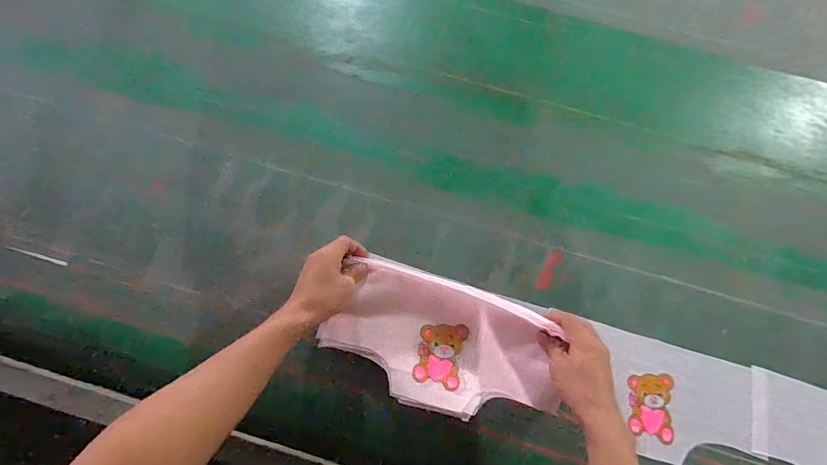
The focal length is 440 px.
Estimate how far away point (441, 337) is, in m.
0.54
